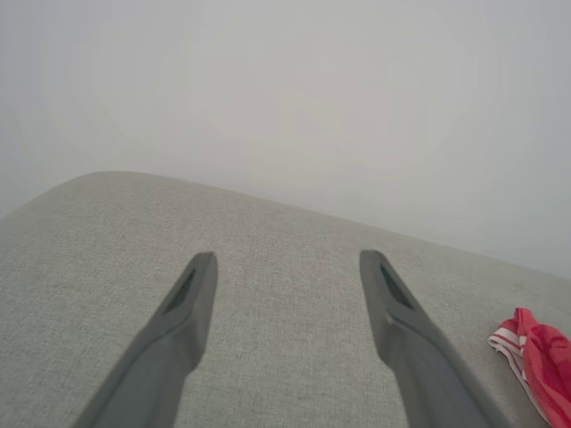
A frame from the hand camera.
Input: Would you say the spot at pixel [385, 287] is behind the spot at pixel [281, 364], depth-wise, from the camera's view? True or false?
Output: False.
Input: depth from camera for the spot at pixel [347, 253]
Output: About 36.7 centimeters.
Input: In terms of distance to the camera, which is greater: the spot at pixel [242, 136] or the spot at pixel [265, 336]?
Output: The spot at pixel [242, 136].
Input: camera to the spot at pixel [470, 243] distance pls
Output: About 69.7 centimeters.
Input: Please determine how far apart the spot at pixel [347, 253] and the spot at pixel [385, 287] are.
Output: About 28.2 centimeters.
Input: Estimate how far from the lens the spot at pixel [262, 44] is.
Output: About 54.0 centimeters.
